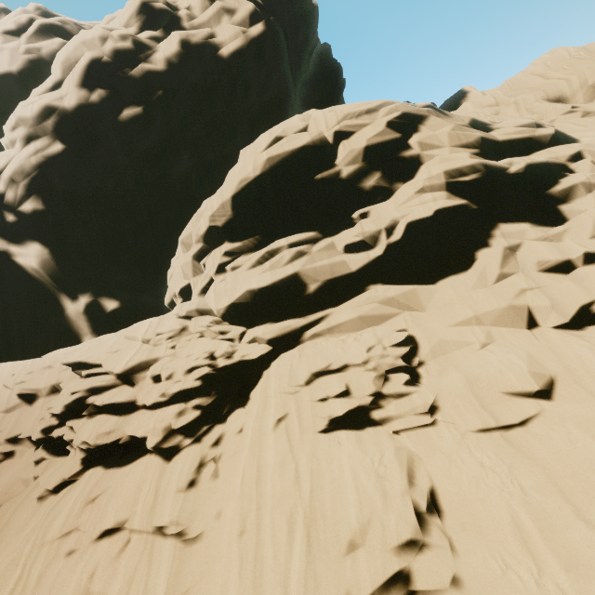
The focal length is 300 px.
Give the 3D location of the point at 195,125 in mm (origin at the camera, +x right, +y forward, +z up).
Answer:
(-9228, 26969, 15633)

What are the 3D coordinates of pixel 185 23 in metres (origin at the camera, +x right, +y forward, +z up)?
(-10.79, 28.66, 26.37)

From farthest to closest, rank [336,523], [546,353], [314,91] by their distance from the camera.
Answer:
[314,91]
[546,353]
[336,523]

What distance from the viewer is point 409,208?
1315cm

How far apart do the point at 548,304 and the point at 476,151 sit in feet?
24.2

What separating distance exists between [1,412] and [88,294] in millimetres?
10783

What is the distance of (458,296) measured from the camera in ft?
39.0

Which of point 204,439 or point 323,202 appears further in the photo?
point 323,202

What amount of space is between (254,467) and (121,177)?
28245 millimetres

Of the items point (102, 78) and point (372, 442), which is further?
point (102, 78)

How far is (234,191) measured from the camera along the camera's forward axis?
14.8 metres

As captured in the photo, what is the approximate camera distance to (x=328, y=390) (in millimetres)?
9914

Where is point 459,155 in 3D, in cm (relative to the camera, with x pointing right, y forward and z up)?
(708, 1298, 618)

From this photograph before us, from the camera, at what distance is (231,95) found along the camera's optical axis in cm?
2745

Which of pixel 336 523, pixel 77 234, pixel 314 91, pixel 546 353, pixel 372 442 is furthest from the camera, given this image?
pixel 314 91

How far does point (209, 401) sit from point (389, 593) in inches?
290

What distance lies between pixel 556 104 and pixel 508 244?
56.6 feet

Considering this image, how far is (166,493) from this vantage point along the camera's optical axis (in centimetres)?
824

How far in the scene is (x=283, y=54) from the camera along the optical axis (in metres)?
29.6

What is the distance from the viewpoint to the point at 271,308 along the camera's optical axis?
13609mm

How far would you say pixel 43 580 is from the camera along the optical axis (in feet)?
24.3

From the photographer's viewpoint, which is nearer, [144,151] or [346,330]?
[346,330]

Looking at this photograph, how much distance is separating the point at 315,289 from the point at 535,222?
30.9ft
